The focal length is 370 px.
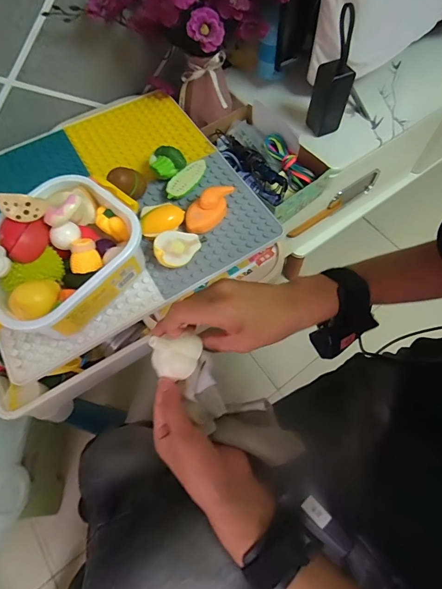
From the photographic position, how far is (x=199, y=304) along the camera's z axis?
0.333m

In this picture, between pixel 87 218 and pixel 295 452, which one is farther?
pixel 87 218

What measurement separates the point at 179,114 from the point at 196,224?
0.263 m

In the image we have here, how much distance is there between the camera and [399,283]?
0.389 metres

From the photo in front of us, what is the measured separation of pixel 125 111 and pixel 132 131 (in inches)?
2.15

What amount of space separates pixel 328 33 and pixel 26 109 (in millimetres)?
559

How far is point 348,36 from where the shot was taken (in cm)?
55.3

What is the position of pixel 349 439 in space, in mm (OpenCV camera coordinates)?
(146, 161, 424)

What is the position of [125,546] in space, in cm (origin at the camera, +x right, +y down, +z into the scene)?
(-7.9, 21.1, 34.1)

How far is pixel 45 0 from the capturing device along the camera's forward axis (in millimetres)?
521

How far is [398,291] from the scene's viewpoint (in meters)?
0.393

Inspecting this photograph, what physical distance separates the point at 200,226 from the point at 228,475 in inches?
13.44

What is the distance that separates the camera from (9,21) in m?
0.525

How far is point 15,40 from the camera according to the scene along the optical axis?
55.0cm

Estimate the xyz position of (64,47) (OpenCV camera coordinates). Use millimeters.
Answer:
(-267, -424, 599)

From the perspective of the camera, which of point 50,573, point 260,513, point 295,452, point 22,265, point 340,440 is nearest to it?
point 260,513

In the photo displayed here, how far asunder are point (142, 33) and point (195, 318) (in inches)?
22.20

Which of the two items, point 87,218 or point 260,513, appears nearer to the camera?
point 260,513

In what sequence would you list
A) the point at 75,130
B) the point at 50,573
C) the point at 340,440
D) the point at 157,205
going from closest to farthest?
1. the point at 340,440
2. the point at 157,205
3. the point at 75,130
4. the point at 50,573

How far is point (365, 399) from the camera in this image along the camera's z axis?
17.25 inches

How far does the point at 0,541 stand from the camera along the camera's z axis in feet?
2.180

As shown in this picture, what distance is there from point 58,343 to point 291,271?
0.674 m

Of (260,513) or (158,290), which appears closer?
(260,513)
